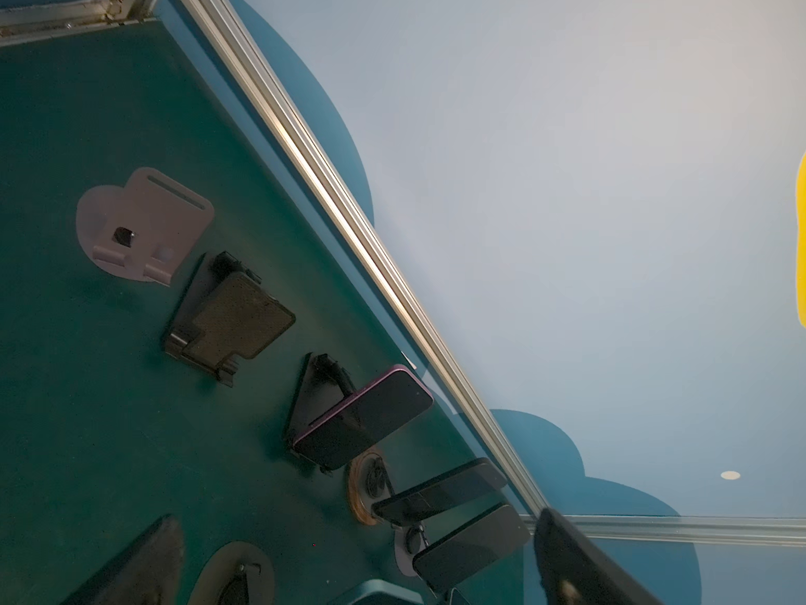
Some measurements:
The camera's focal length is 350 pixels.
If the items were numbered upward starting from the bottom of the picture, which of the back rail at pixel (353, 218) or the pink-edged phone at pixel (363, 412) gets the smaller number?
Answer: The pink-edged phone
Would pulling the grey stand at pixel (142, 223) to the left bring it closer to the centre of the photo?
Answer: No
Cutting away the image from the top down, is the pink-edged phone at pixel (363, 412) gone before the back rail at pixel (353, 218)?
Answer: No
